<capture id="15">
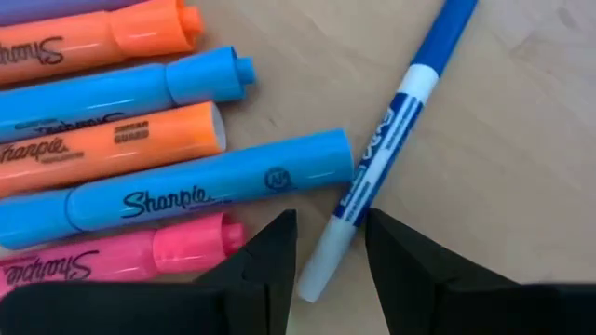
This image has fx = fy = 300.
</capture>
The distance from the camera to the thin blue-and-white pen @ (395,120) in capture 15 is 10 cm.
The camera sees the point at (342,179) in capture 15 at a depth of 9 cm.
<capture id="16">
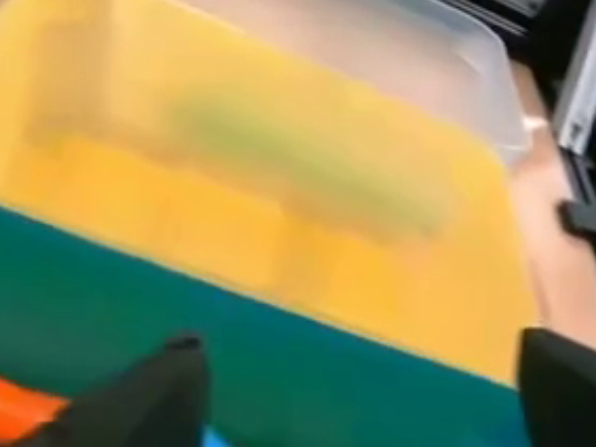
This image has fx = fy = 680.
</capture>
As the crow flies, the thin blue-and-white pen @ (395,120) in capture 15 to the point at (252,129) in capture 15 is 5 cm.
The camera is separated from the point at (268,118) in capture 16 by 28 cm.
